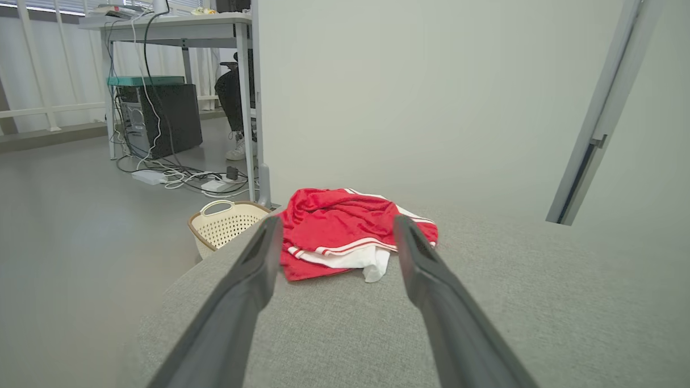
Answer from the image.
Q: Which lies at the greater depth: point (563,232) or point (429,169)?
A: point (429,169)
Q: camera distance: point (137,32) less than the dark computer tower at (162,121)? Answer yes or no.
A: yes
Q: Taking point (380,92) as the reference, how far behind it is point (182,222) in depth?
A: 0.291 m
